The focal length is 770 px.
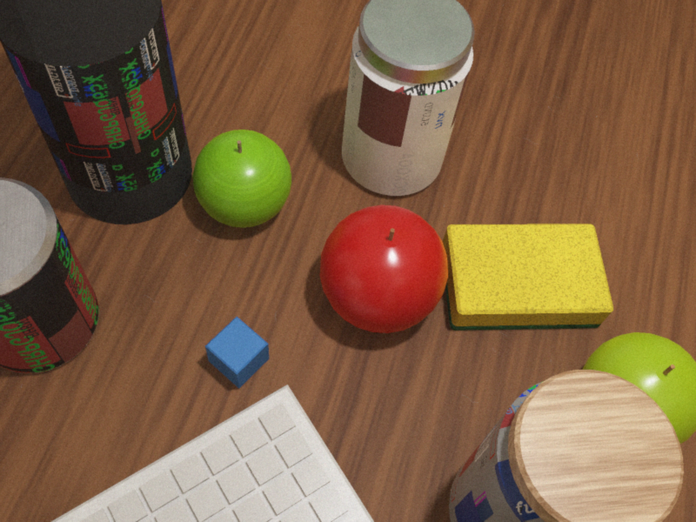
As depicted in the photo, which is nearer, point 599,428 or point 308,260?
point 599,428

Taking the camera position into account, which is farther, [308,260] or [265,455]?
[308,260]

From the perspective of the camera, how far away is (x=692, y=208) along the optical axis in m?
0.57

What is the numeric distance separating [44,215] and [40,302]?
0.153ft

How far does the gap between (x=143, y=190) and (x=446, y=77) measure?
20.6 cm

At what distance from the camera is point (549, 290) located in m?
0.49

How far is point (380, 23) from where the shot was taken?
1.482ft

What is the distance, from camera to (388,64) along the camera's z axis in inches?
17.40

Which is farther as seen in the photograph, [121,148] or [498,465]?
[121,148]

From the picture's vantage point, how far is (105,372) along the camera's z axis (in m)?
0.48

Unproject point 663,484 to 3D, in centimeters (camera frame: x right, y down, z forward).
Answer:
(13.2, 9.3, 32.1)

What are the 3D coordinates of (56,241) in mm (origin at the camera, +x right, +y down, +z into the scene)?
(-152, -10, 400)

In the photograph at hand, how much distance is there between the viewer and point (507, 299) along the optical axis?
48.8 cm

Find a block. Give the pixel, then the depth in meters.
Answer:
(237, 351), 0.460 meters

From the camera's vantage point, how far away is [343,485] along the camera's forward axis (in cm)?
43.9

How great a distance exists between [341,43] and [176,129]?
0.19m

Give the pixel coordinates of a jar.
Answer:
(573,457)

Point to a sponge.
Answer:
[525,277]

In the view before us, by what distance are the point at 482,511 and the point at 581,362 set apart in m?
0.16

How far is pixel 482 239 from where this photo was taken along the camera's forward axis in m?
0.51
